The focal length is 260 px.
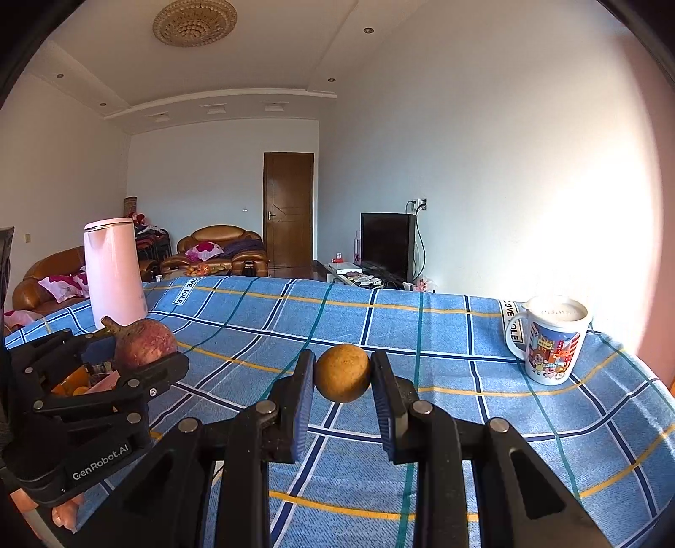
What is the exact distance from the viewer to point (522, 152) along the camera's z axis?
32.74 inches

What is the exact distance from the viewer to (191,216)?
145.00 inches

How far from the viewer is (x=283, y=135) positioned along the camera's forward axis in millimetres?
3861

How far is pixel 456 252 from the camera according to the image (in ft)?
4.566

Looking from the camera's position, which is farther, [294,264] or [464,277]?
[294,264]

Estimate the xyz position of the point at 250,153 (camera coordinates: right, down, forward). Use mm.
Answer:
(-1522, -2321, 3771)

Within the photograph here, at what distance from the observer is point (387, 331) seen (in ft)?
1.214

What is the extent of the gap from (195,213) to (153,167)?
1235 mm

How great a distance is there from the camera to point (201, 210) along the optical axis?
12.198 ft

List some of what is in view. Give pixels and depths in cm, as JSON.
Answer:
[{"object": "printed mug", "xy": [549, 342], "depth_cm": 22.7}, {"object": "small round tan fruit", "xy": [343, 373], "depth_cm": 10.3}]

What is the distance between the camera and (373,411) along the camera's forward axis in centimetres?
23.5

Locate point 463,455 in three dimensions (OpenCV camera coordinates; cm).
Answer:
(3.8, 5.1, 6.1)

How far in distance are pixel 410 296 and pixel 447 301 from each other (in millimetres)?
62

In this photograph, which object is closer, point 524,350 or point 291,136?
point 524,350

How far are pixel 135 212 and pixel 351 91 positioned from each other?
3.900 meters

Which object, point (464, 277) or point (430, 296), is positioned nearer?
point (430, 296)

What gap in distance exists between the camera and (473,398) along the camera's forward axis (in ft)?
0.791

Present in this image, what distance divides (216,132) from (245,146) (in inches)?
24.15
